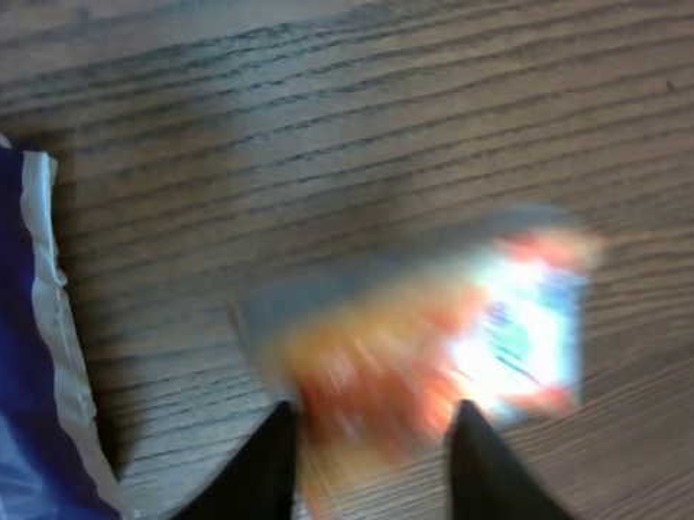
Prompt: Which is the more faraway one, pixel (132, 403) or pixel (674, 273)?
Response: pixel (674, 273)

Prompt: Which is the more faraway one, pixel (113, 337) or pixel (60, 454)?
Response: pixel (113, 337)

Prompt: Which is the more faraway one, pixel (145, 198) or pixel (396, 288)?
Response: pixel (396, 288)

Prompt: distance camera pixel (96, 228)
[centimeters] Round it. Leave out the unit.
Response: 15

